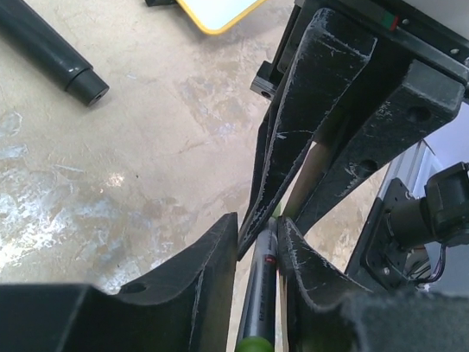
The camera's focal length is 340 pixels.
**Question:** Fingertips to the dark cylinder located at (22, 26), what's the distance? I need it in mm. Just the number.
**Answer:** 249

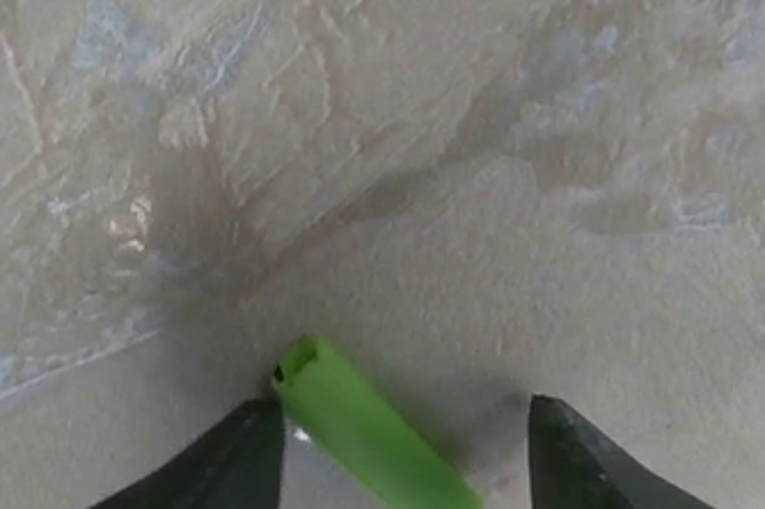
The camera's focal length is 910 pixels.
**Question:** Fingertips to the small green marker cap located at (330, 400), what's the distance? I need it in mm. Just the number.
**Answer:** 13

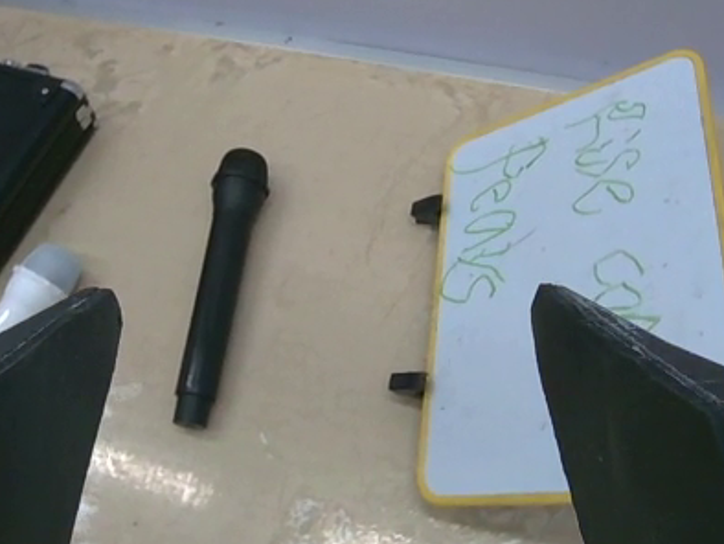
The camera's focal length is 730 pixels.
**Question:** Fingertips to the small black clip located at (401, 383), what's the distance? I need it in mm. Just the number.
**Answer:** 378

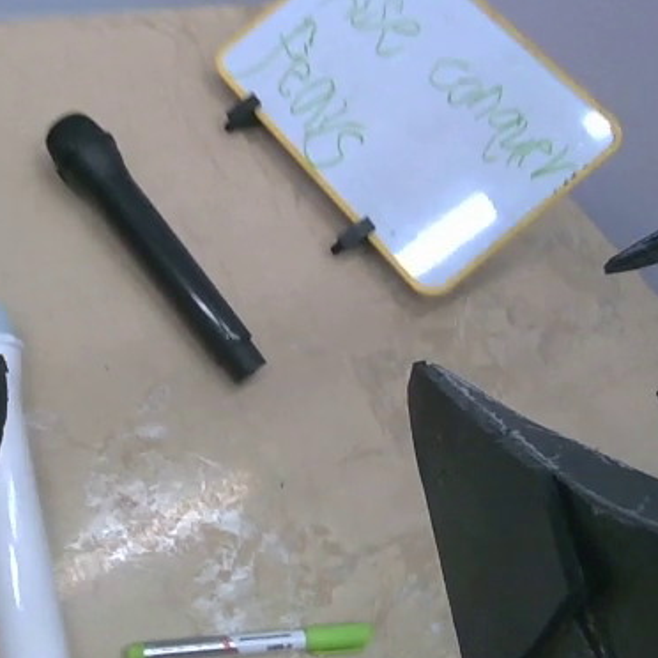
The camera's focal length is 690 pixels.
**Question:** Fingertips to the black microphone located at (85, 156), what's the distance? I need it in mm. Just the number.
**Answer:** 373

